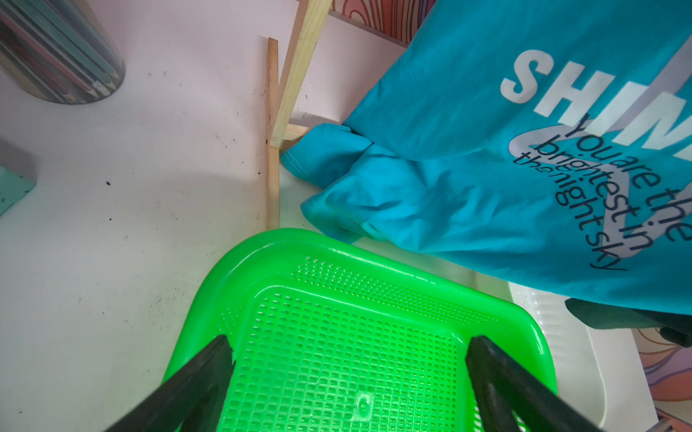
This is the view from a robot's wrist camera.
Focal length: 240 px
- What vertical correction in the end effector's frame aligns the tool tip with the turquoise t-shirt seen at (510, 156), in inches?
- It's 1.3in up in the gripper's frame.
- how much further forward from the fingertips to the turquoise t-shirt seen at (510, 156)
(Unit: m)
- That'd be 0.149m.
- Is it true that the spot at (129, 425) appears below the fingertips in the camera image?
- Yes.
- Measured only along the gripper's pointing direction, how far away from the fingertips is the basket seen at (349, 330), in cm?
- About 12.9cm.
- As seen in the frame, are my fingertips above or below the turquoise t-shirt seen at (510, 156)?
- The fingertips appear below the turquoise t-shirt seen at (510, 156) in the frame.
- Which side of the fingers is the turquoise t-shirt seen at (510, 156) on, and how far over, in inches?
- It's 5.7in right.
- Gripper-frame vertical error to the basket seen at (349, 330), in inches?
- You'd move 6.0in down.
